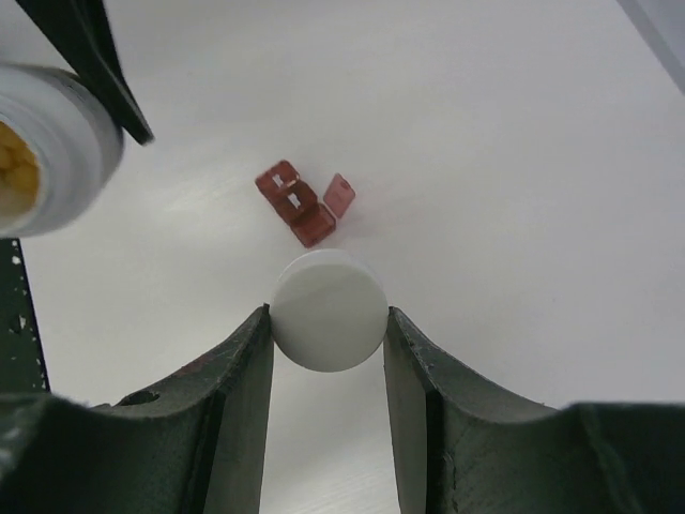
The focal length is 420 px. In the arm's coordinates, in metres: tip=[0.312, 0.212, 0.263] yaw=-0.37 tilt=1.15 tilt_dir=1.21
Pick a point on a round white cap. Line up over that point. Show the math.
Round white cap: pixel (328, 311)
Going straight down, the gripper lands at: (331, 317)
Error right in the picture ≈ -0.001 m
Error up in the picture ≈ 0.000 m
Picture right, in the arm's axes = (cos(yaw), sin(yaw)) = (cos(-0.37), sin(-0.37)) = (0.932, -0.362)
Picture up, in the arm's axes = (-sin(yaw), cos(yaw)) = (0.362, 0.932)
Move = error right × picture right + error up × picture up = -0.001 × (0.932, -0.362) + 0.000 × (0.362, 0.932) = (-0.001, 0.000) m
Target = tip + move = (0.312, 0.212) + (-0.001, 0.000) = (0.311, 0.212) m
Length of the move = √((-0.001)² + 0.000²) = 0.001 m
Lined up before the move (within 0.02 m)? 0.001 < 0.02, so yes
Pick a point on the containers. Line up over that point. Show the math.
Containers: pixel (303, 203)
Going straight down, the gripper lands at: (331, 317)
Error right in the picture ≈ -0.033 m
Error up in the picture ≈ 0.141 m
Picture right, in the arm's axes = (cos(yaw), sin(yaw)) = (cos(-0.37), sin(-0.37)) = (0.932, -0.362)
Picture up, in the arm's axes = (-sin(yaw), cos(yaw)) = (0.362, 0.932)
Move = error right × picture right + error up × picture up = -0.033 × (0.932, -0.362) + 0.141 × (0.362, 0.932) = (0.020, 0.143) m
Target = tip + move = (0.312, 0.212) + (0.020, 0.143) = (0.332, 0.355) m
Length of the move = √(0.020² + 0.143²) = 0.144 m
Lined up before the move (within 0.02 m)? 0.144 ≥ 0.02, so no
